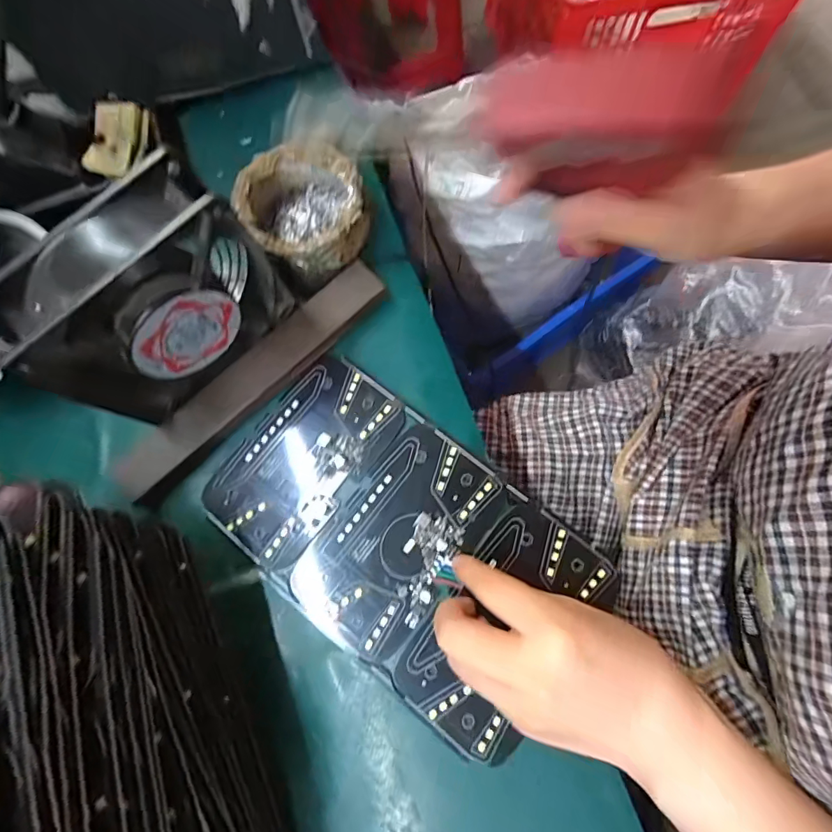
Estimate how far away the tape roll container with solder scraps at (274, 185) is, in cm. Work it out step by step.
Edge pixels: (231, 206), (369, 206)
Actual size ≈ 9.5 cm
Size in pixels = 369 - 231 = 138 px
Focal length ≈ 440 px
Depth = focal length × actual size / size in pixels = 440 × 9.5 / 138 = 30.3 cm
